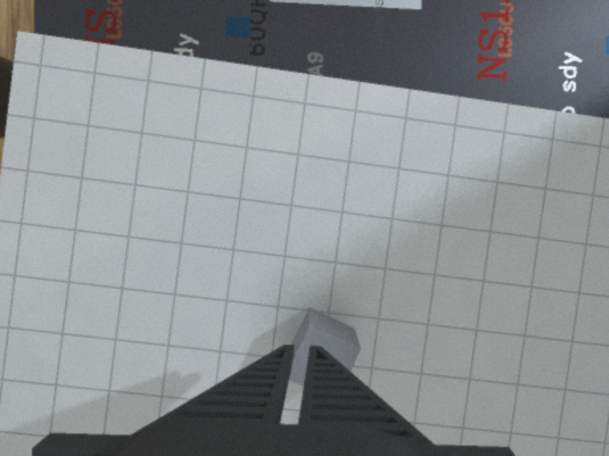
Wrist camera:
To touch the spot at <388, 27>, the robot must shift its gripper 2 inches right, 6 inches up and 2 inches forward.
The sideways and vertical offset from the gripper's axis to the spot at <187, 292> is 3 inches left and 0 inches up.
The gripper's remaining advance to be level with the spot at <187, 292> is 2 inches.
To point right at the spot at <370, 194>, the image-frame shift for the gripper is up.
